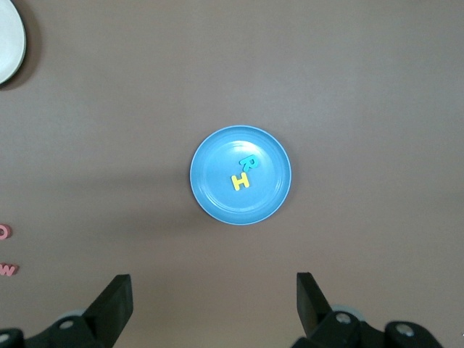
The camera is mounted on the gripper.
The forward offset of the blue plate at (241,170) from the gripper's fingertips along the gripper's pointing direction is 40.5 cm.
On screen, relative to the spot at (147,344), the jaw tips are higher.
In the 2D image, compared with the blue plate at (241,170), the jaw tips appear lower.
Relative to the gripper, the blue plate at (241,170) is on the right.
